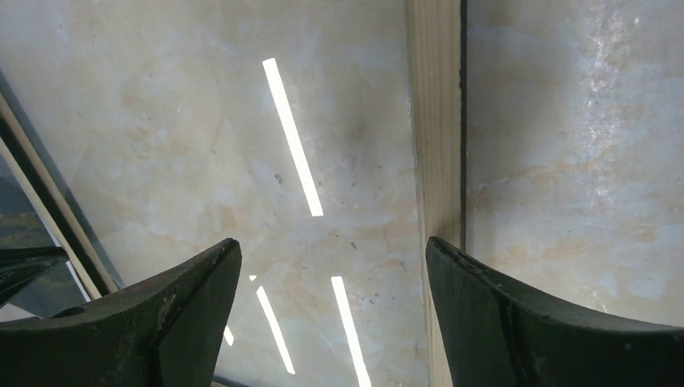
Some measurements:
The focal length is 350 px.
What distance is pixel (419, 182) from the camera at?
16.0 cm

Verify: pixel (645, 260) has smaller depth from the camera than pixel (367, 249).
yes

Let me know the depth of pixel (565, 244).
15.1 cm

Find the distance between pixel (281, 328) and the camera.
26.8 cm

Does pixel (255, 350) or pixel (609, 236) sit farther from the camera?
pixel (255, 350)

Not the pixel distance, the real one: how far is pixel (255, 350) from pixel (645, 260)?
27.7 cm

